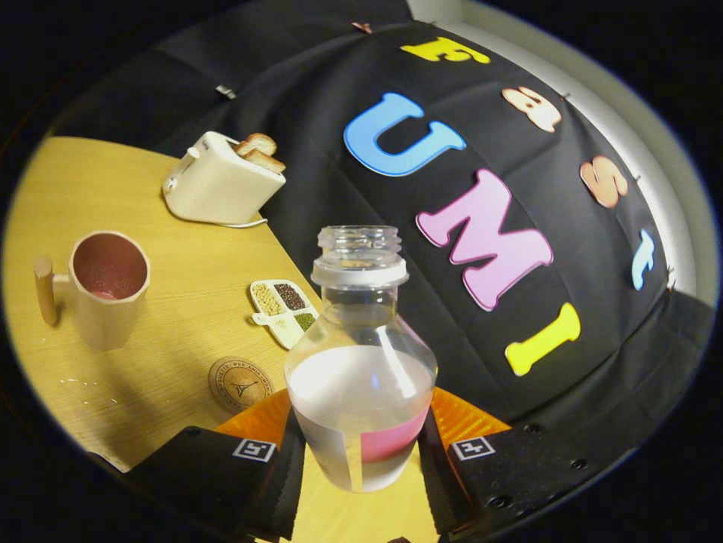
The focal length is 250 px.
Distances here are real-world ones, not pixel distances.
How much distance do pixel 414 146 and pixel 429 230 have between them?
291 millimetres

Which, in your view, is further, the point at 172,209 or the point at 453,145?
the point at 453,145

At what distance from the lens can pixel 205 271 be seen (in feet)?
1.154

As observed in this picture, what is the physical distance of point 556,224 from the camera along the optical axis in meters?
0.570

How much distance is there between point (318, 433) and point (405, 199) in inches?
25.84

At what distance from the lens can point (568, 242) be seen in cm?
56.6

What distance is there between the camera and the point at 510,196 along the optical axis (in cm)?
59.0

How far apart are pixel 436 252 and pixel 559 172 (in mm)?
551

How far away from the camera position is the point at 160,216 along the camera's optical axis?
0.326m

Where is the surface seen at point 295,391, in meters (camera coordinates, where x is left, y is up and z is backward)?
(0.027, -0.054, -0.085)

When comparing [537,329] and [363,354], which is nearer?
[363,354]

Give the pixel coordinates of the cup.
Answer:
(106,290)

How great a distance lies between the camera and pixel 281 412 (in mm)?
99

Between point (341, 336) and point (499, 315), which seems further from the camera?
point (499, 315)

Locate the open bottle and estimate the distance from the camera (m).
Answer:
(360,362), 0.084 m

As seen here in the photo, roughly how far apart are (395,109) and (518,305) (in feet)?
2.581

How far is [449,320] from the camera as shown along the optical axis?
0.661m

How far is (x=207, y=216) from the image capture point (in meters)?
0.400

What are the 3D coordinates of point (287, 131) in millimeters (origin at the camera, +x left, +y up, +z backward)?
(250, 544, -681)
